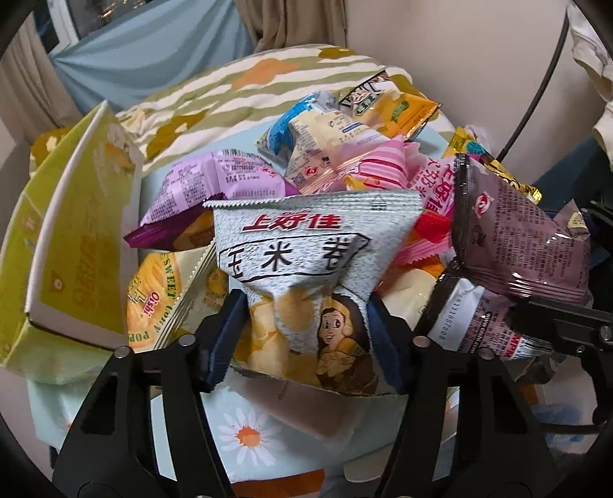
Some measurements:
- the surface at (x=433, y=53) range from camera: 25 inches.
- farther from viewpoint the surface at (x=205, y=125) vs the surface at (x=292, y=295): The surface at (x=205, y=125).
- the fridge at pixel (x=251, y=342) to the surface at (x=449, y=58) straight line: Not in this picture.
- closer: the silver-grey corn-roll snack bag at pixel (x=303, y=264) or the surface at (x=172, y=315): The silver-grey corn-roll snack bag at pixel (x=303, y=264).
